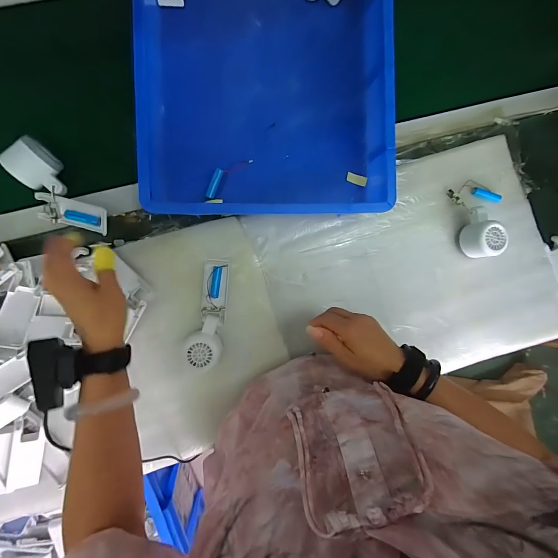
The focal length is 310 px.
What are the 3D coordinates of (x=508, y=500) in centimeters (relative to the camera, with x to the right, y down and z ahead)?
(15.6, 15.0, 21.3)

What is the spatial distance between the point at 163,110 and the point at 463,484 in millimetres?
582

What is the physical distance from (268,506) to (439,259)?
0.45 m

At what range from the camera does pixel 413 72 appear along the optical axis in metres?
0.87

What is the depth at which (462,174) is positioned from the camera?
53.1cm

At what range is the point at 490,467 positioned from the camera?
0.23m

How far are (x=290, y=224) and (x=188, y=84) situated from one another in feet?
0.90

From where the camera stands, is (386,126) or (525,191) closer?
(386,126)

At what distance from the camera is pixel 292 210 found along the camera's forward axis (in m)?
0.51

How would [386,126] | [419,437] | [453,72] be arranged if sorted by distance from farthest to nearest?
1. [453,72]
2. [386,126]
3. [419,437]

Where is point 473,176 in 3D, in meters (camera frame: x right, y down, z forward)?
(0.340, -0.179, 0.541)

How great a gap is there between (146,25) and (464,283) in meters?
0.63

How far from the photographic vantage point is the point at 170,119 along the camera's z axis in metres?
0.49

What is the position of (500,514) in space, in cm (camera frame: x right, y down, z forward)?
(14.7, 15.7, 20.9)

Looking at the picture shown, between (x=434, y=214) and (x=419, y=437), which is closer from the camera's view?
(x=419, y=437)

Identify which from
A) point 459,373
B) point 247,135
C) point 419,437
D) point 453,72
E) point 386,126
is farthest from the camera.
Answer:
point 459,373

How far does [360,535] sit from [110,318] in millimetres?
300

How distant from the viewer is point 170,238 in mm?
475

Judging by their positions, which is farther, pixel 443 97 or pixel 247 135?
pixel 443 97

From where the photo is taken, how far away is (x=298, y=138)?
1.656 ft

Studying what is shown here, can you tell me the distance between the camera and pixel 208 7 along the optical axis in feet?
1.60

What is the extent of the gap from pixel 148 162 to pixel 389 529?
1.506ft

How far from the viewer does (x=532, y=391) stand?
4.023 ft
